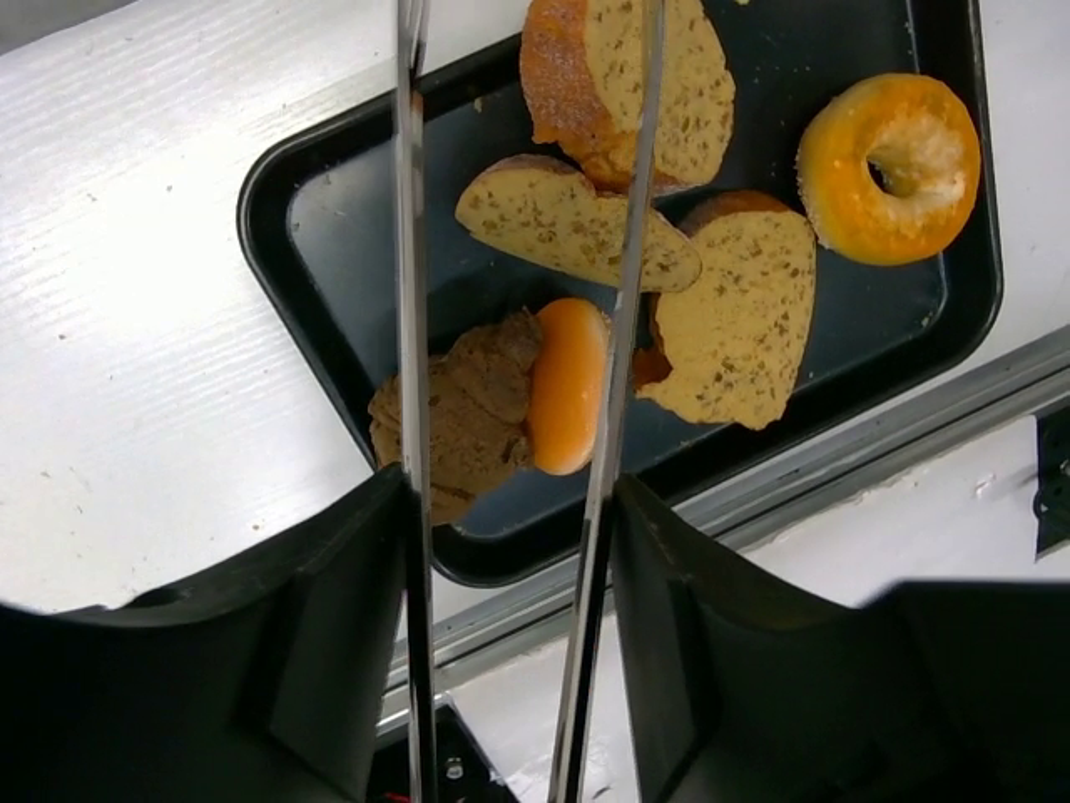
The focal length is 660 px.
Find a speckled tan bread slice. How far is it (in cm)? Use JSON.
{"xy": [723, 363], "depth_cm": 33.2}
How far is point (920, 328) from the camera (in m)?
0.38
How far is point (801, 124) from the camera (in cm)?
31.8
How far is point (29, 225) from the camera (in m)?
0.26
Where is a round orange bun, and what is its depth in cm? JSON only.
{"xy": [570, 367], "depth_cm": 29.2}
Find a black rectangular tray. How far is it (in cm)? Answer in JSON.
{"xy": [893, 327], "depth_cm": 37.4}
